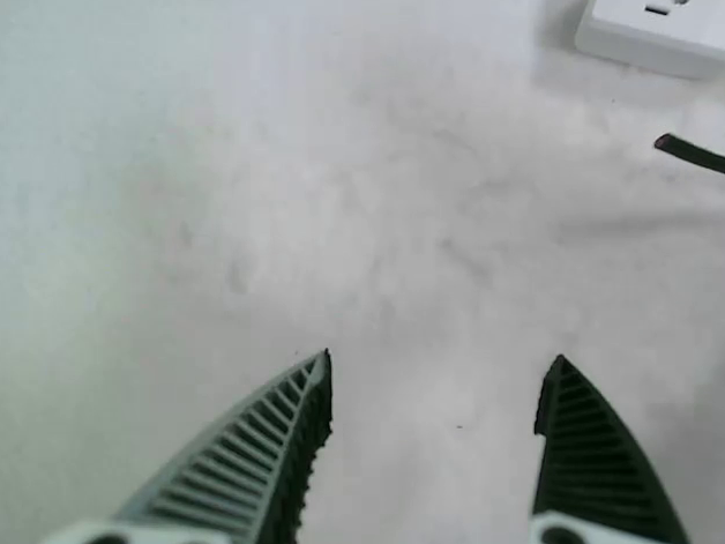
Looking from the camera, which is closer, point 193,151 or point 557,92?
point 557,92

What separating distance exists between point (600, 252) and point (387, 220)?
0.229ft

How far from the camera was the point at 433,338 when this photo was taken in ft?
0.562

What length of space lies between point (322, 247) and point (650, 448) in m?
0.120

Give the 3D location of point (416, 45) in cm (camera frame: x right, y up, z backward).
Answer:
(2.0, 8.3, -19.2)

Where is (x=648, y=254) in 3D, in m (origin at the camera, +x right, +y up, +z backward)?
(0.089, 0.005, -0.163)

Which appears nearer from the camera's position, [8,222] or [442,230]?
[442,230]

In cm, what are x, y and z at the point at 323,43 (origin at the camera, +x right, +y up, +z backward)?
(-1.5, 8.7, -19.9)

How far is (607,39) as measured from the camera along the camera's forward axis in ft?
0.544

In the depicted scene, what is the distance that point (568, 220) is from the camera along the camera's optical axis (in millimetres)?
170

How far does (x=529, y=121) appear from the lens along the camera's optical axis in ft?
0.585

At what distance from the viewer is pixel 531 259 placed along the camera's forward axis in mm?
170

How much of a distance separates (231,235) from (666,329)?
148 mm

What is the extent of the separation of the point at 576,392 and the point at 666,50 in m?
0.120

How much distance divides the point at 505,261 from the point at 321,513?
0.331 feet

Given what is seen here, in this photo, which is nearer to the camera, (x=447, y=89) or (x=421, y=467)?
(x=421, y=467)

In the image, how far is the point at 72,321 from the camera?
19.9 centimetres

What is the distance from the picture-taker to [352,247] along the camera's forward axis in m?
0.182

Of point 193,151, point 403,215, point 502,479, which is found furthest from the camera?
point 193,151

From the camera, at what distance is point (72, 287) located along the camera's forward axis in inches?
7.93

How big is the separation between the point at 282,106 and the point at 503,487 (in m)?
0.153

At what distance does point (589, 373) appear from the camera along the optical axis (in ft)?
0.526

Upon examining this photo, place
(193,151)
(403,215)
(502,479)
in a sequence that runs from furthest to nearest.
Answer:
1. (193,151)
2. (403,215)
3. (502,479)
